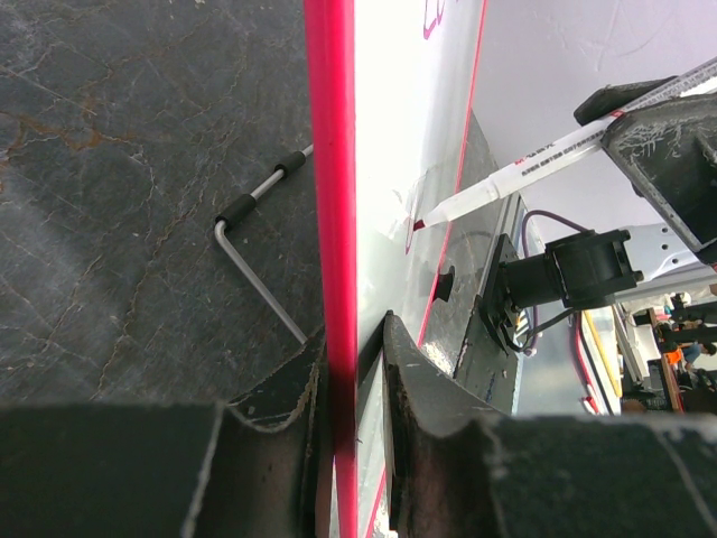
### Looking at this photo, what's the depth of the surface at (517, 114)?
74 centimetres

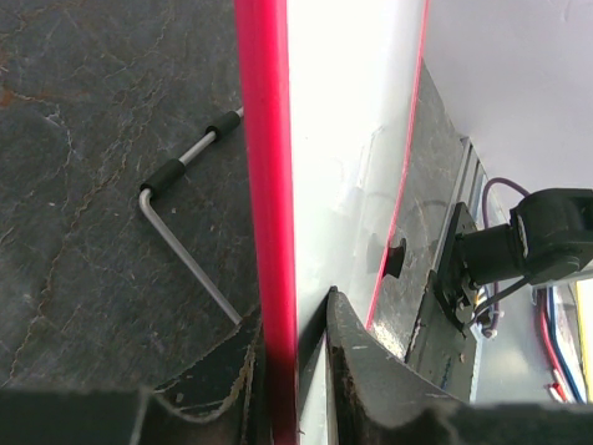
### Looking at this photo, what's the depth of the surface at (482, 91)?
76 centimetres

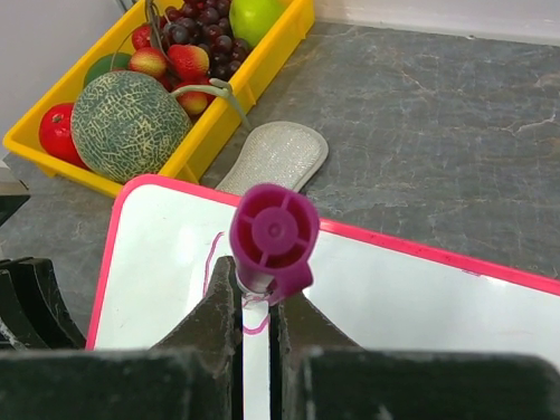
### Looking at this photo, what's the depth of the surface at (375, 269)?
20 centimetres

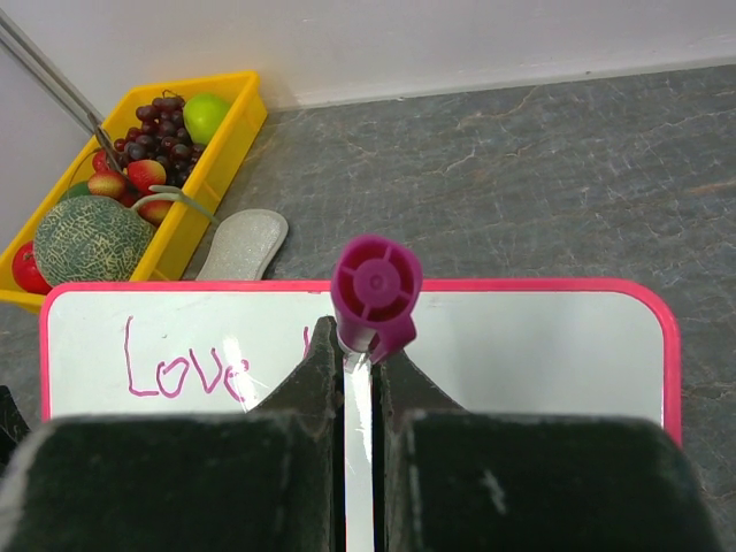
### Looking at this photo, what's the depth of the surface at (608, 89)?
47 centimetres

